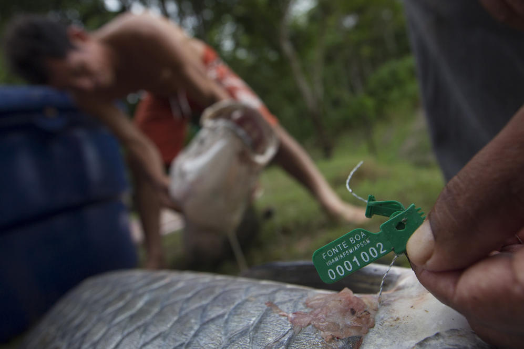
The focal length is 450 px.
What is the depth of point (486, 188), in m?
0.427
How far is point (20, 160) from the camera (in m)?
1.099
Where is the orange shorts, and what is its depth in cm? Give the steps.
Pixel: (172, 116)
Edge pixels: (143, 131), (244, 82)
Size in the image = sqrt((244 - 143)^2 + (131 - 82)^2) = 112 px
Real size ≈ 38.0 cm
Distance = focal length * real size / size in the image = 450 * 38.0 / 112 = 152.7 cm
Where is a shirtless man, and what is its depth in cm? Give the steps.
Pixel: (147, 71)
Edge pixels: (18, 19), (362, 218)
Size in the image = sqrt((362 - 18)^2 + (218 - 19)^2) = 397 px
Real size ≈ 109.0 cm
Distance = focal length * real size / size in the image = 450 * 109.0 / 397 = 123.6 cm
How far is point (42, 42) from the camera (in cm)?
117.5
